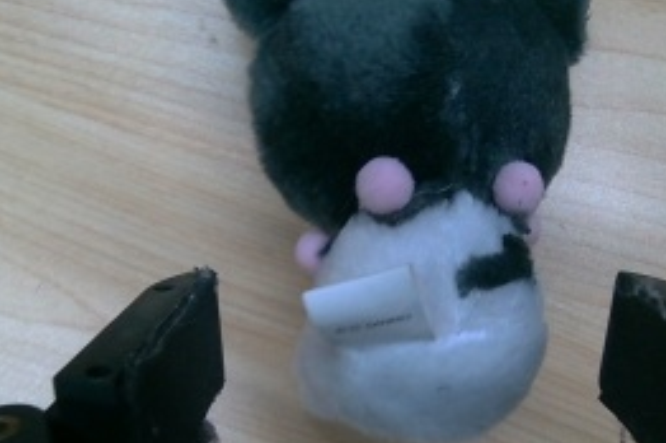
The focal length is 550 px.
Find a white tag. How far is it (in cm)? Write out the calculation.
Location: (367, 311)
Endpoints: (315, 328), (421, 300)
Apparent size = √((421 - 315)² + (328 - 300)²) = 110 px
Actual size ≈ 1.8 cm
Depth = focal length · actual size / apparent size = 550 · 1.8 / 110 = 9.0 cm
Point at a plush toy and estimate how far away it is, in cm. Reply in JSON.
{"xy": [410, 90], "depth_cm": 10.0}
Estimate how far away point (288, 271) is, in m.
0.146
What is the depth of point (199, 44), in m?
0.146
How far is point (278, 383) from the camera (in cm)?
14.5
